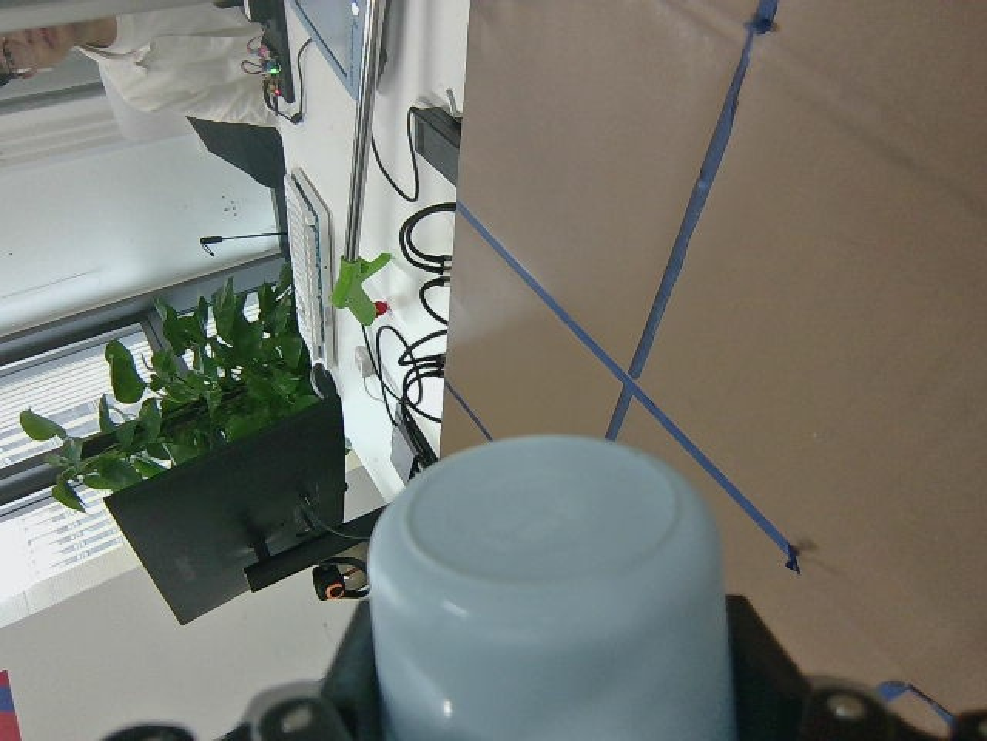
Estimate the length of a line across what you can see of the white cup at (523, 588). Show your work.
True size ≈ 5.5 cm
Opposite edges: (372, 588), (722, 588)
Size in the image = 722 - 372 = 350 px
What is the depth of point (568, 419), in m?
0.61
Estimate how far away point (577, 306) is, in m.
0.53
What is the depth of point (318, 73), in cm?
99.2
